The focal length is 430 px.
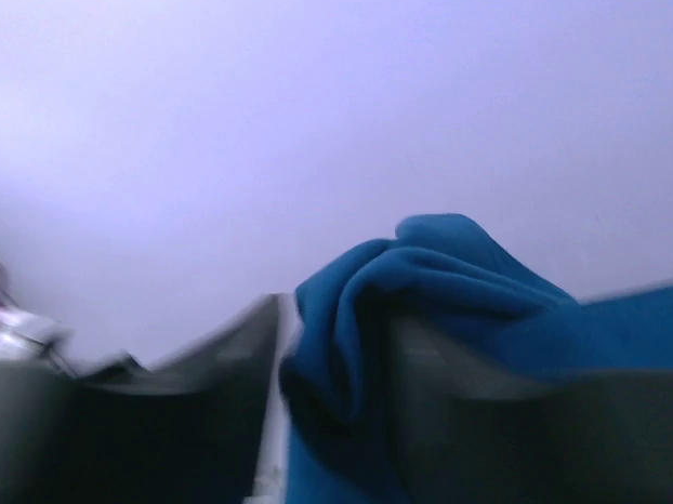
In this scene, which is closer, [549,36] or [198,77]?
[549,36]

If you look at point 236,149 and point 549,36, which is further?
point 236,149

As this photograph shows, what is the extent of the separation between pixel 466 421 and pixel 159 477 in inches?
1.30

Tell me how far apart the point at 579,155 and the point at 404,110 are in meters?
0.205

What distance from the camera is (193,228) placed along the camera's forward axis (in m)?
0.547

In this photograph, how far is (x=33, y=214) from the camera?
1.872 feet

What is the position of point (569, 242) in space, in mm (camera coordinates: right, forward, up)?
(287, 515, 11)

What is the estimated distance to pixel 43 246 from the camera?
588mm

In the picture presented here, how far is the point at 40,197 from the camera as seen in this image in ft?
1.831

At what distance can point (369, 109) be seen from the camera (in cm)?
47.6

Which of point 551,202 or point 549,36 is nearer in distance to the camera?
point 549,36

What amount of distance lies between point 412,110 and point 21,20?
1.520ft

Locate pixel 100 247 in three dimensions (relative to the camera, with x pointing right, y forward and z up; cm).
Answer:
(-32.2, 57.6, 0.7)

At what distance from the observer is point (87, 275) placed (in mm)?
594

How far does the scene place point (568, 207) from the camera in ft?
1.633

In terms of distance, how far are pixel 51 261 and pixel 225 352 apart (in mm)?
630

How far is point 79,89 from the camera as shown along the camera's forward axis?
50.8 cm

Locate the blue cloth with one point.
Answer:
(425, 286)
